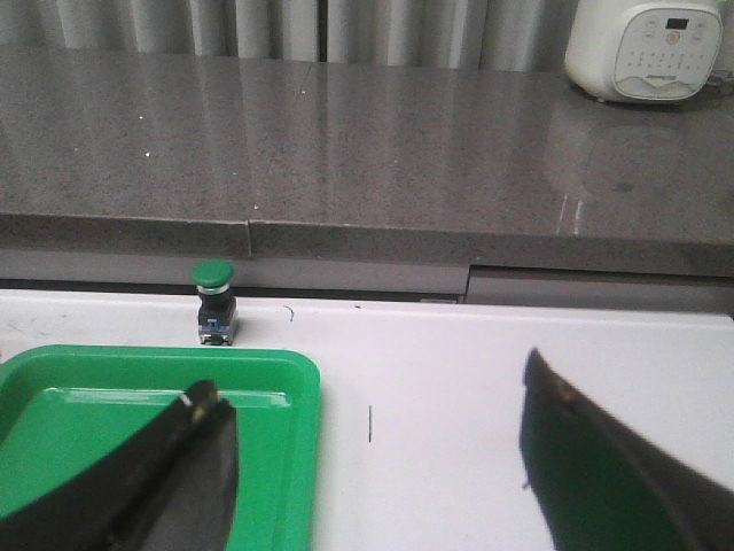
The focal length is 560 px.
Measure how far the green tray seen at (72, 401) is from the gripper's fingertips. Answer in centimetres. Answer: 43.8 cm
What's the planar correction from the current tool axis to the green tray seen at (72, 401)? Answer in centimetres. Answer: 24.6 cm left; 20.2 cm down
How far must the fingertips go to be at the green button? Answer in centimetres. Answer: 41.6 cm
